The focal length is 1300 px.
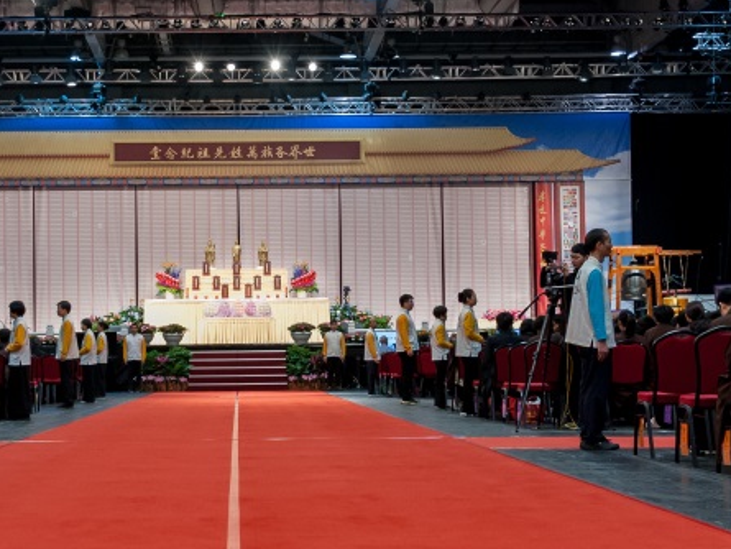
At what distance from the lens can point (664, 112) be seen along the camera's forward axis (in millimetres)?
23399

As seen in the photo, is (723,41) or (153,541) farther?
(723,41)

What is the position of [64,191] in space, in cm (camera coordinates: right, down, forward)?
(-591, -163, 2512)

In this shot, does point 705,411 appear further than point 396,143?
No

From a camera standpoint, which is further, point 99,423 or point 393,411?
point 393,411

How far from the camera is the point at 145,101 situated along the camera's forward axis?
2197 cm

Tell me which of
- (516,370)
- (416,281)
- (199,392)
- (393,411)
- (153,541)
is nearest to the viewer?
(153,541)

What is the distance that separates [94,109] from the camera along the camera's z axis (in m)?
21.6

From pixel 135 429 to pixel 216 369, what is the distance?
39.4 ft

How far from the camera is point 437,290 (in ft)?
83.7

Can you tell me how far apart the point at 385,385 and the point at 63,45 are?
7.51 meters

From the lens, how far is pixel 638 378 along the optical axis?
10497 mm

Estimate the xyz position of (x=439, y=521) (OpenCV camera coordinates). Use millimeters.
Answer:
(262, 894, 4797)

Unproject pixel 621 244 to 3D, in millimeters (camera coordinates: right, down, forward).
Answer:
(4633, -566, 24287)

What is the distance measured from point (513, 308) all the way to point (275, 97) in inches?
263

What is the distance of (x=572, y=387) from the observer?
1186 centimetres

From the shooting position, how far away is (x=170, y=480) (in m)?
6.32

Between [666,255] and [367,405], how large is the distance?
8.79 meters

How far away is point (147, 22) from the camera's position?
54.4ft

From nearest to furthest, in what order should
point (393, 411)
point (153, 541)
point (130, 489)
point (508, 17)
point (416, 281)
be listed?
point (153, 541) < point (130, 489) < point (393, 411) < point (508, 17) < point (416, 281)

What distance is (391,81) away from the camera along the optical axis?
2096 centimetres

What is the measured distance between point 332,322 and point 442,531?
19.2 metres

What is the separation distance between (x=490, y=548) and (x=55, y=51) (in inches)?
720
